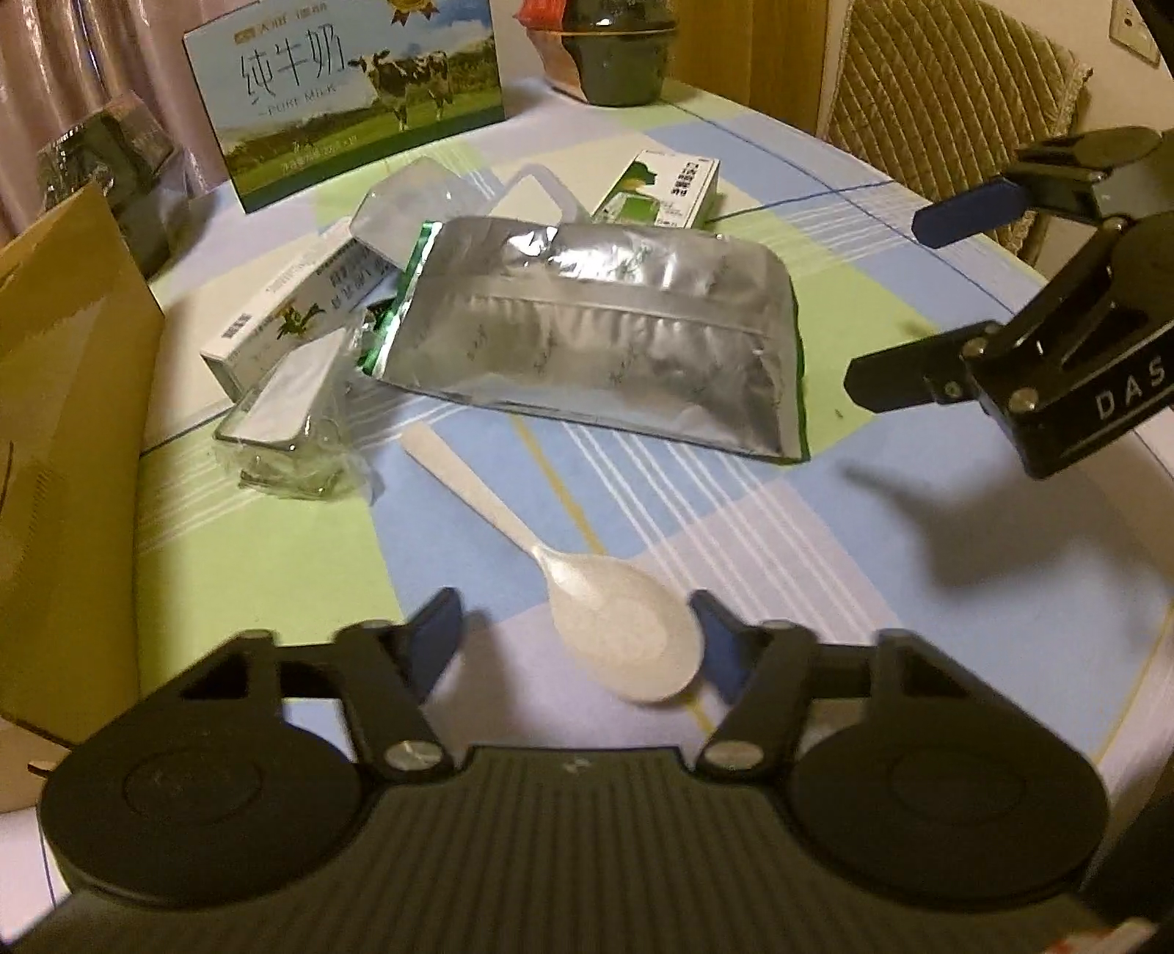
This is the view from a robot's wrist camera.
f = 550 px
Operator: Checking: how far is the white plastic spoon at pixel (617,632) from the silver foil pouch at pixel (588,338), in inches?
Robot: ~4.2 in
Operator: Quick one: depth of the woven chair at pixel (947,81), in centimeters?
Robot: ~51.1 cm
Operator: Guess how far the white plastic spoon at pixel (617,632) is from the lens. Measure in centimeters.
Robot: ~14.7 cm
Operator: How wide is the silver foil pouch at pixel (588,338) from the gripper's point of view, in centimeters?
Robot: ~8.0 cm
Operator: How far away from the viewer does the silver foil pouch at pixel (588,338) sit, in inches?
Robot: ~7.8 in
